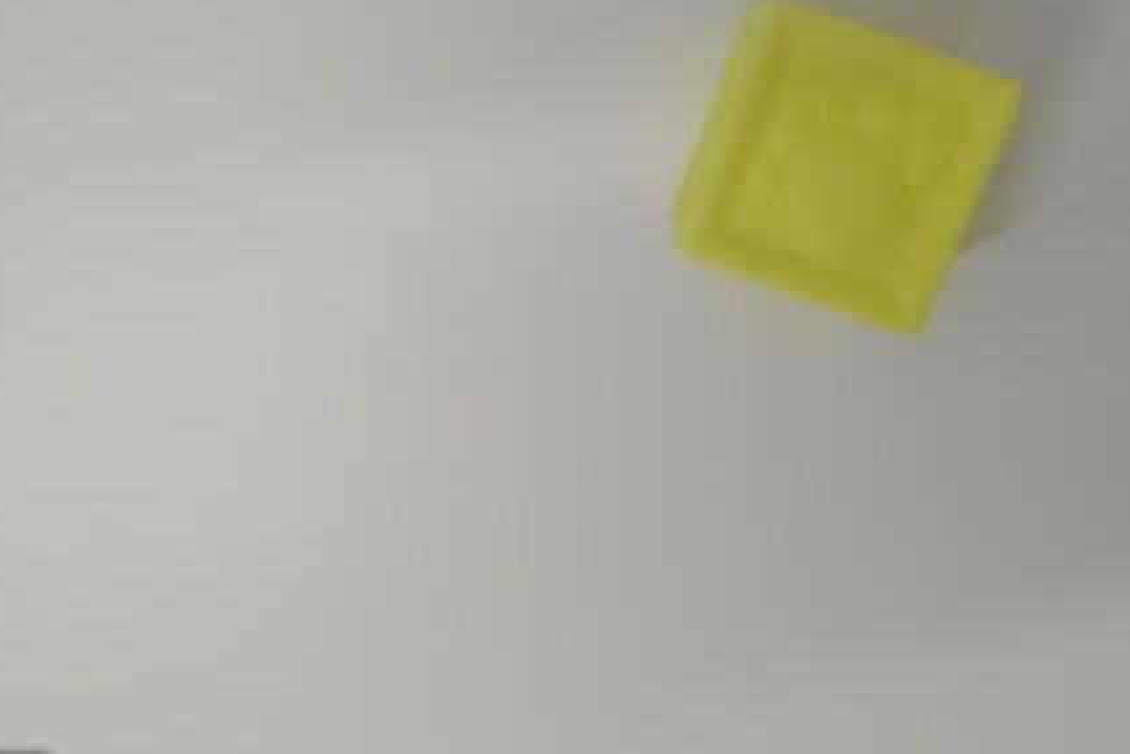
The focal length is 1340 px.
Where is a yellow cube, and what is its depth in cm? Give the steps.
Position in the image: (850, 146)
Edges: (709, 115), (972, 213)
Size in the image = sqrt((972 - 709)^2 + (213 - 115)^2) = 281 px
True size: about 5.7 cm
Depth = focal length * true size / size in the image = 1340 * 5.7 / 281 = 27.2 cm
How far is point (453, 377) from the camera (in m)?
0.337
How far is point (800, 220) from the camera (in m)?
0.275
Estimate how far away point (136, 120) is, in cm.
32.0
